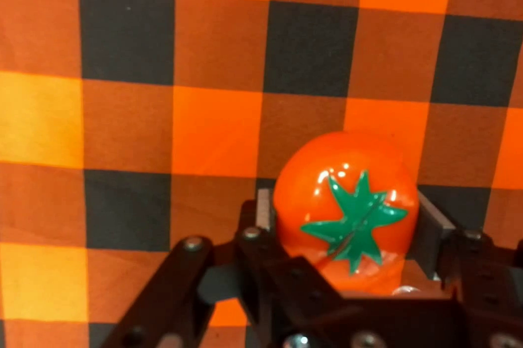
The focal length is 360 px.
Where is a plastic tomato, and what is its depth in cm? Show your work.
Position in the image: (346, 192)
Edge pixels: (273, 194), (414, 225)
Apparent size = sqrt((414 - 273)^2 + (225 - 194)^2) = 144 px
Real size: about 5.6 cm
Depth = focal length * real size / apparent size = 360 * 5.6 / 144 = 14.0 cm
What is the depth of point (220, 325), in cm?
19.8
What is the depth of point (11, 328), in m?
0.187
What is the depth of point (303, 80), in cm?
17.0
